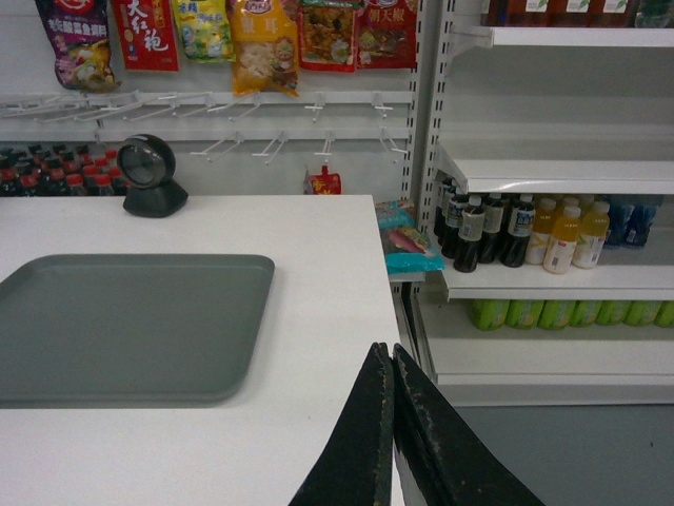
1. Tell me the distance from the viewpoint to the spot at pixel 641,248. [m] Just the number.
1.279
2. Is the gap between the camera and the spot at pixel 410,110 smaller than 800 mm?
No
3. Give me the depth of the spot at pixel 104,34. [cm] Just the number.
101.9
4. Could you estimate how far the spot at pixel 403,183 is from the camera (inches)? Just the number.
51.6
